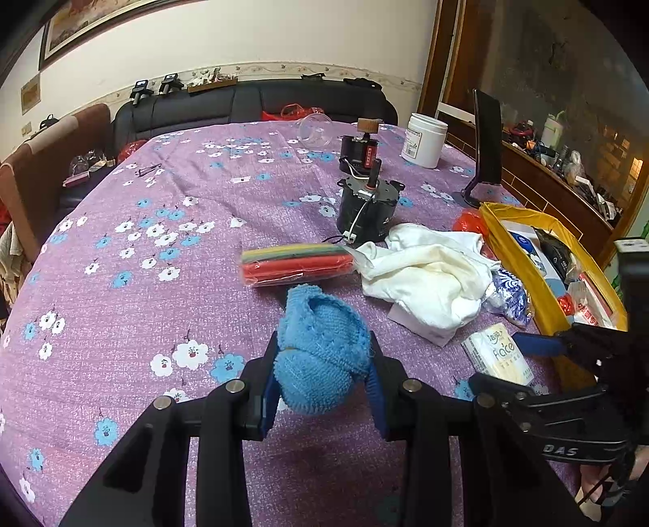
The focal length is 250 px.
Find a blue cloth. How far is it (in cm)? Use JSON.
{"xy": [321, 349], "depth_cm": 8.3}
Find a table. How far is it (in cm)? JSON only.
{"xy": [134, 284], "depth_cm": 17.9}
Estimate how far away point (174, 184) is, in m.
0.304
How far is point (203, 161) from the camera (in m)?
0.376
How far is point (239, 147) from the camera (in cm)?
43.3
